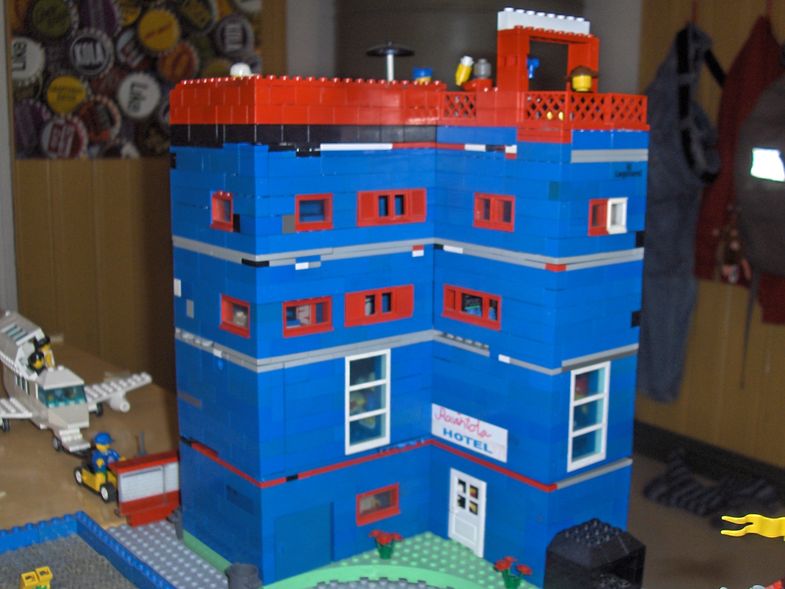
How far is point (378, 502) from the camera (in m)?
0.587
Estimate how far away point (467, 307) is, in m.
0.564
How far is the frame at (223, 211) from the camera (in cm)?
53.8
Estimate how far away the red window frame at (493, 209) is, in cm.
54.7
